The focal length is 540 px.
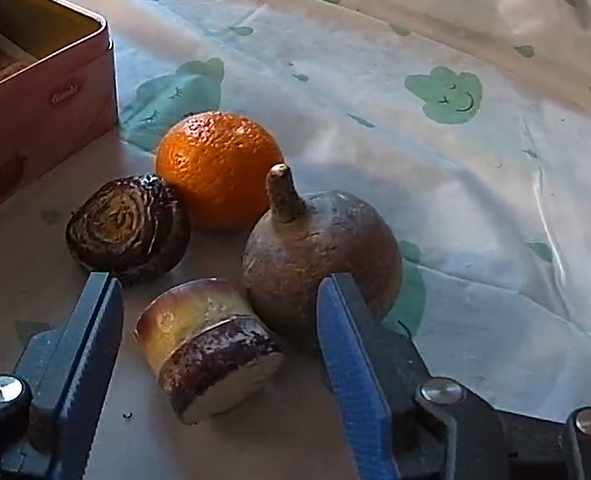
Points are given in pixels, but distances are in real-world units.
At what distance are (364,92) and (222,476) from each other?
202 millimetres

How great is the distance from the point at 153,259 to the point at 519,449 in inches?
4.64

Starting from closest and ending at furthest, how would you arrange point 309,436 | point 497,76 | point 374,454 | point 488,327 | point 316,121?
point 374,454 → point 309,436 → point 488,327 → point 316,121 → point 497,76

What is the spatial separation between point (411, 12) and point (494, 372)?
0.243m

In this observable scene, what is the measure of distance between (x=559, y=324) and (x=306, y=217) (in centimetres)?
11.0

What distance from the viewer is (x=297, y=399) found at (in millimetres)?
157

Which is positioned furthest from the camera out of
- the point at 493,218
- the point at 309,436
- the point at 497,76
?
the point at 497,76

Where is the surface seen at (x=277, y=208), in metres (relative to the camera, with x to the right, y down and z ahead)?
(-0.005, -0.009, 0.148)

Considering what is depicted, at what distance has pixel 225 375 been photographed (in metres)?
0.128

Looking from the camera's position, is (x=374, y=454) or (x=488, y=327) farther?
(x=488, y=327)

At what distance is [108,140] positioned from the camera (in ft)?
0.725

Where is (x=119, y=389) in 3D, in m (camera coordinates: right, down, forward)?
(-0.050, 0.046, 0.149)

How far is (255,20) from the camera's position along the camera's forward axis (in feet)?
1.009

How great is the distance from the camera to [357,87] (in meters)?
0.274

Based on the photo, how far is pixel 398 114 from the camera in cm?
26.0

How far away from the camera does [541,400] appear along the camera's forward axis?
0.163 m

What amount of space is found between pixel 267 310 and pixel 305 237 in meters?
0.023

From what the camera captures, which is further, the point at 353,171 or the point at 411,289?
the point at 353,171

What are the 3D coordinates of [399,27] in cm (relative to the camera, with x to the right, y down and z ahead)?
(7.0, -13.3, 32.1)

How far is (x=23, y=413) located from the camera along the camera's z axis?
0.072 metres

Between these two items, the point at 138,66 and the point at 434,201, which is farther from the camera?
the point at 138,66

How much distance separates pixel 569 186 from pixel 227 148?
0.561 feet

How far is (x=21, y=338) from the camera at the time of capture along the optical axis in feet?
0.498
